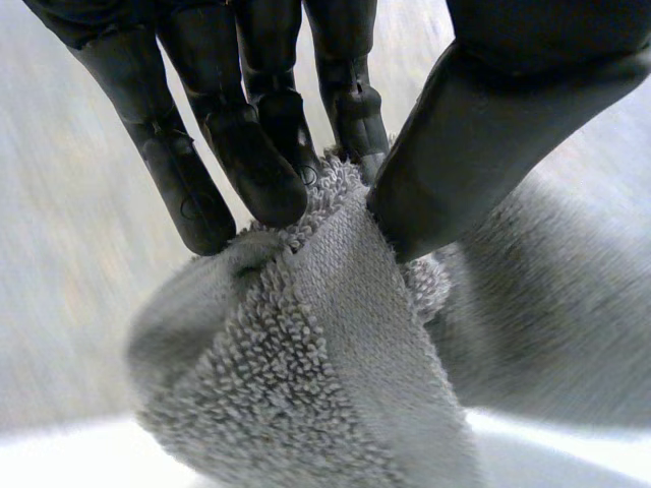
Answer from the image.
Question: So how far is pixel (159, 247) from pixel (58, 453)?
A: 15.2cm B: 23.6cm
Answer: B

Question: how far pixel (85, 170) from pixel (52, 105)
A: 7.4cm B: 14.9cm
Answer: A

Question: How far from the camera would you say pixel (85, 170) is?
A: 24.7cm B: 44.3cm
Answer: B

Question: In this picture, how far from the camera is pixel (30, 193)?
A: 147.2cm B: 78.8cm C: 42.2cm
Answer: C

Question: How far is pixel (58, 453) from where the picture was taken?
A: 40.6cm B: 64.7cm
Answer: A

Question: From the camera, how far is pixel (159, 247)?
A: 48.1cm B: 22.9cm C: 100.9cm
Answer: A

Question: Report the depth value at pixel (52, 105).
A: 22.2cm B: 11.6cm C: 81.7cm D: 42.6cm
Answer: D

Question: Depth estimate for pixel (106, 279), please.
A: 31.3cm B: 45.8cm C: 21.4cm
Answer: B

